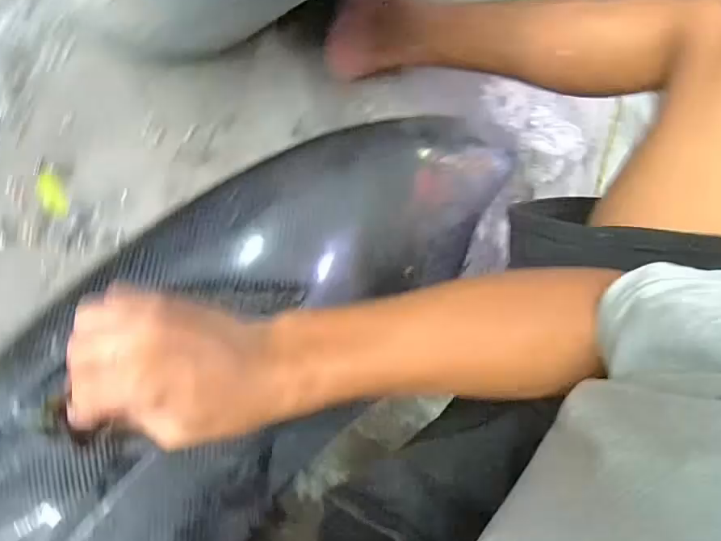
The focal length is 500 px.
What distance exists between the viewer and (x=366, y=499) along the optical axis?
0.393m

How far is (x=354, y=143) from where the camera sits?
463 millimetres

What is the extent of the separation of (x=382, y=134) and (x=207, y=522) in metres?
0.379

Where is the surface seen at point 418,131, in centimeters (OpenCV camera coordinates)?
(5.9, -15.0, 52.1)

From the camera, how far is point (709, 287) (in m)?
0.214

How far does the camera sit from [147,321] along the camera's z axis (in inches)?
9.22

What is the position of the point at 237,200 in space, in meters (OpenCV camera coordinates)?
(-0.094, -0.053, 0.366)

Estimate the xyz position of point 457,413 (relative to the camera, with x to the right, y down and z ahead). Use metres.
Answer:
(0.088, 0.132, 0.440)

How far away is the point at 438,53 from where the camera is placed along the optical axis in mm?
499

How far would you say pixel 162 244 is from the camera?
0.330 m

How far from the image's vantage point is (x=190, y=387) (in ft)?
0.760

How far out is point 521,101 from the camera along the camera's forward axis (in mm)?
753

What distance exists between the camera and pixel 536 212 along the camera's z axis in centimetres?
46.8
